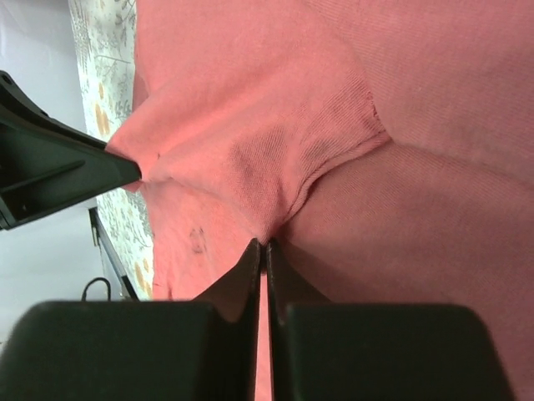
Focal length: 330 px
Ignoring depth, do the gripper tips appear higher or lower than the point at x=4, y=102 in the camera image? Lower
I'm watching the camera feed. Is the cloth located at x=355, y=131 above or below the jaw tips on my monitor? Above
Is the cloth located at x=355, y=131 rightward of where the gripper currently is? Yep
